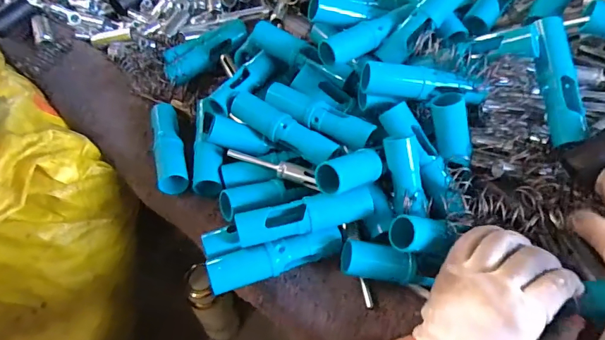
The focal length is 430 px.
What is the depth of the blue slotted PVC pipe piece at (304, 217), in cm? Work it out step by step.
Edge pixels: (237, 232), (372, 198)
Actual span: about 12.2 cm
Span in the image = sqrt((372 - 237)^2 + (232 - 198)^2) = 139 px
Depth = focal length * actual span / span in the image = 430 * 12.2 / 139 = 37.7 cm
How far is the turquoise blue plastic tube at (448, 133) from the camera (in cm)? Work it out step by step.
Edge pixels: (448, 92), (457, 163)
Actual span: about 6.6 cm
Span in the image = sqrt((457 - 448)^2 + (163 - 92)^2) = 72 px
Depth = focal length * actual span / span in the image = 430 * 6.6 / 72 = 39.4 cm
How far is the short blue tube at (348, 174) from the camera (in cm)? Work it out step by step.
Edge pixels: (316, 182), (381, 160)
Actual span: about 6.0 cm
Span in the image = sqrt((381 - 316)^2 + (182 - 160)^2) = 69 px
Depth = focal length * actual span / span in the image = 430 * 6.0 / 69 = 37.4 cm
